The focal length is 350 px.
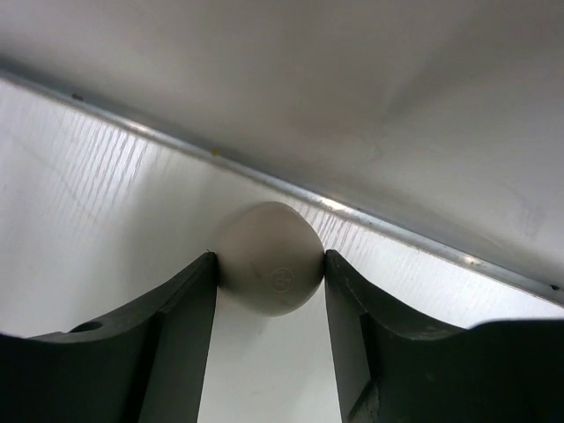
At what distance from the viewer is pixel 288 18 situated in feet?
0.45

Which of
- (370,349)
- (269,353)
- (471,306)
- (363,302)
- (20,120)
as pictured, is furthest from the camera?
(471,306)

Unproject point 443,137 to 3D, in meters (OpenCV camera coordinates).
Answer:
(0.077, -0.037, 0.166)

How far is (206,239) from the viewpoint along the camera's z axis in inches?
5.89

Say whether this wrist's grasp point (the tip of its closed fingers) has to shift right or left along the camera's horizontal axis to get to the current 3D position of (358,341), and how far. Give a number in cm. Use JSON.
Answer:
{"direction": "right", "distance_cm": 2.2}

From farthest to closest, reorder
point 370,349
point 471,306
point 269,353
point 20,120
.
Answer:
1. point 471,306
2. point 269,353
3. point 20,120
4. point 370,349

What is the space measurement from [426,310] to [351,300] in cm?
11.7

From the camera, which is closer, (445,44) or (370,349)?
(370,349)

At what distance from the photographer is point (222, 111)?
0.467 ft

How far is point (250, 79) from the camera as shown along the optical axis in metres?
0.14

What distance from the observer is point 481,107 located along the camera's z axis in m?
0.16

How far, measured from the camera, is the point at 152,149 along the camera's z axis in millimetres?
136

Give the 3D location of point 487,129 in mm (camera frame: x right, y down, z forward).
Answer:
(99, -41, 168)

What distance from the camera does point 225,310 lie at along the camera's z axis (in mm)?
160

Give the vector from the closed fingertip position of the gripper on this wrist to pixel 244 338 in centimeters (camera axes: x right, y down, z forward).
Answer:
(-1.3, 4.0, 1.6)

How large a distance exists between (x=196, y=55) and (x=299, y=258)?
8.8cm

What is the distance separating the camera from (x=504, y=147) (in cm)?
17.3

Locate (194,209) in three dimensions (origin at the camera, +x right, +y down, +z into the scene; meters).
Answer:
(-0.037, -0.002, 0.145)

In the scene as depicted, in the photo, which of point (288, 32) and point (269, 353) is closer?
point (288, 32)

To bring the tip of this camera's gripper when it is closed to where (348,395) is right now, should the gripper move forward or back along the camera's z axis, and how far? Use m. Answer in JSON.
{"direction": "back", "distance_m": 0.057}

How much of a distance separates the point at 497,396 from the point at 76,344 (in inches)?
1.99

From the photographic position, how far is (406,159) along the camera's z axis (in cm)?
16.5

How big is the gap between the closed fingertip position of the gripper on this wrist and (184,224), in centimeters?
3.9

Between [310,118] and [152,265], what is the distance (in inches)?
3.63

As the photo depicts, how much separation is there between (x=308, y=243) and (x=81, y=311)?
0.325ft

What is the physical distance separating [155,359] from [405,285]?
0.14 m
